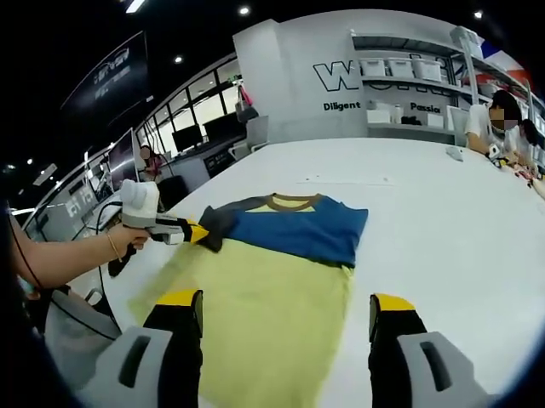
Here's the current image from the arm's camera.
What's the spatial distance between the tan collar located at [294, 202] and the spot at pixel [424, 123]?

2.18 m or so.

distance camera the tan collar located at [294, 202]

I'd say 0.42 m.

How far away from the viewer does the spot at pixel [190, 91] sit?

The spot at pixel [190, 91] sits about 3.10 m away.

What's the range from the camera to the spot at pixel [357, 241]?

Approximately 0.27 m.

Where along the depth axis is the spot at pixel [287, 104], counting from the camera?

Roughly 2.22 m.

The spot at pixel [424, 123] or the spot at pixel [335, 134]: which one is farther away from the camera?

The spot at pixel [424, 123] lies farther out.

